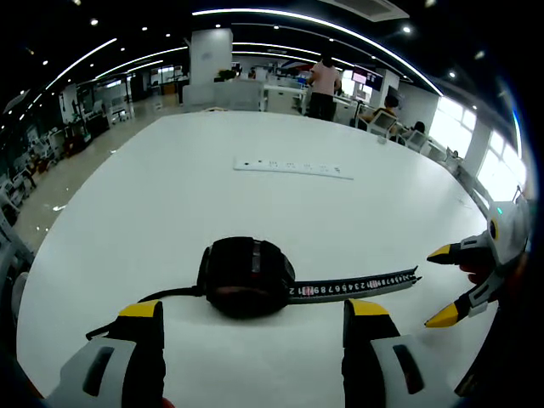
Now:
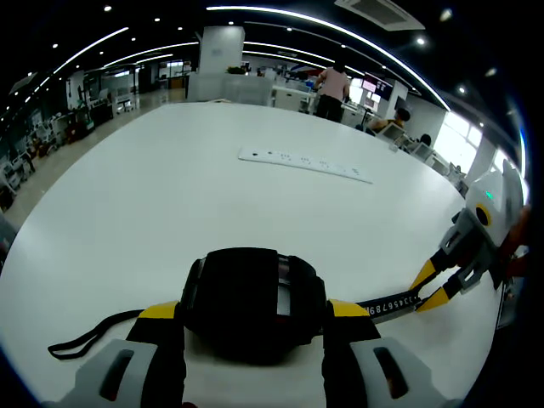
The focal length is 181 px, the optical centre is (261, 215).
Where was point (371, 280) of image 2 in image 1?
[348, 264]
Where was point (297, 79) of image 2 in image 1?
[289, 75]
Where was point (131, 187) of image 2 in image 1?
[146, 201]
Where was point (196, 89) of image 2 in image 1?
[189, 97]
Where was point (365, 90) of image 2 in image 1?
[357, 82]
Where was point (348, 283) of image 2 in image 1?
[327, 266]
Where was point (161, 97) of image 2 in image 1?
[154, 104]
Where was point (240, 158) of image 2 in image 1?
[234, 168]
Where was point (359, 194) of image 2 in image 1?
[342, 191]
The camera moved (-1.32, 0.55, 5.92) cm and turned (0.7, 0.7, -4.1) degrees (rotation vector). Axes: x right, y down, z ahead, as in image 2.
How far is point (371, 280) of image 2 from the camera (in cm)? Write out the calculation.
In image 1: (348, 264)
Lens distortion: too large to triangulate
Estimated depth ~ 17.4 cm
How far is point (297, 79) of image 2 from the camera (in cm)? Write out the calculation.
In image 1: (289, 75)
Lens distortion: too large to triangulate
Estimated depth ~ 432.2 cm
